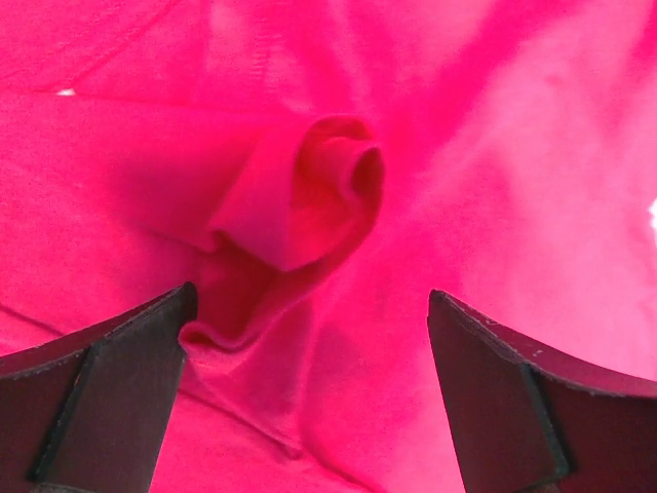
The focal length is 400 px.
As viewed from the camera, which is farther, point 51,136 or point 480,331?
point 51,136

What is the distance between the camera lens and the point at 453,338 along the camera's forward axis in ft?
0.39

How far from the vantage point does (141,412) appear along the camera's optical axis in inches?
4.20

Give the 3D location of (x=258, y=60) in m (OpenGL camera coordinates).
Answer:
(-0.025, 0.068, -0.143)

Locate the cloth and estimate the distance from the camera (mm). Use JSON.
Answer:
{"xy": [513, 153], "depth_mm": 194}

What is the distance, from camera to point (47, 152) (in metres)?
0.13

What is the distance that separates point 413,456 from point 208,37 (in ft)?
0.76

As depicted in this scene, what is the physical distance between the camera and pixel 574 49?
18.8 cm

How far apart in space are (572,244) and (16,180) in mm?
259

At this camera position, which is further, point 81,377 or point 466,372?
point 466,372

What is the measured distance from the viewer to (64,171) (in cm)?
13.3

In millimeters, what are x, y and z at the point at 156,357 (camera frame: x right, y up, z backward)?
(-49, -32, -116)

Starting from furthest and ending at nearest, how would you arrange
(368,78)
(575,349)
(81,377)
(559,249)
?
(575,349)
(559,249)
(368,78)
(81,377)

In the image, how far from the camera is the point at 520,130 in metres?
0.19

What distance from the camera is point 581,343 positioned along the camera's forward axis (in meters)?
0.25

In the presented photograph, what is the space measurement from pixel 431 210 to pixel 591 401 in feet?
0.45

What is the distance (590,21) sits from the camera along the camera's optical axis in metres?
0.19

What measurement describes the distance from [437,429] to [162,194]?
0.20 metres
